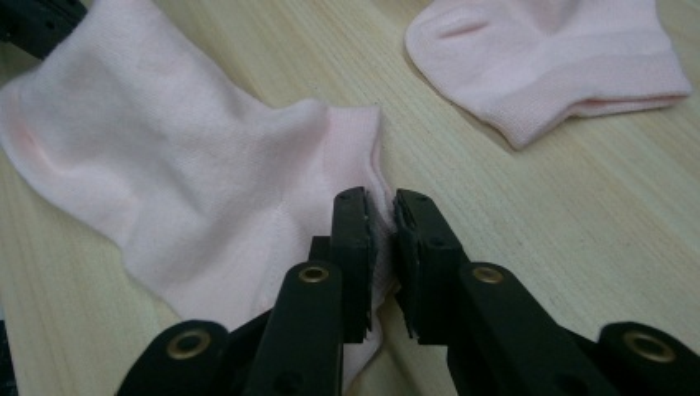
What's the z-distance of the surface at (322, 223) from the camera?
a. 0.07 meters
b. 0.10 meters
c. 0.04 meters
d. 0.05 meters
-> b. 0.10 meters
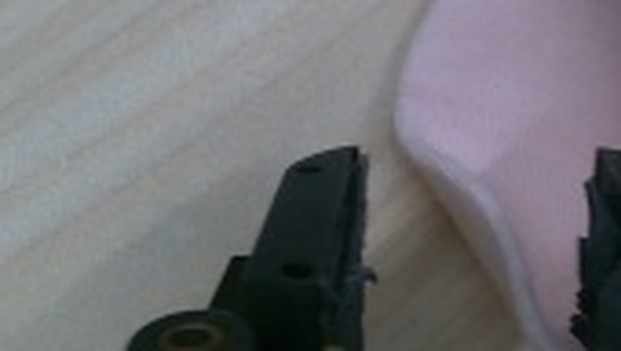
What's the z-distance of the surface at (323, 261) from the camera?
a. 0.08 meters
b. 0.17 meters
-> a. 0.08 meters
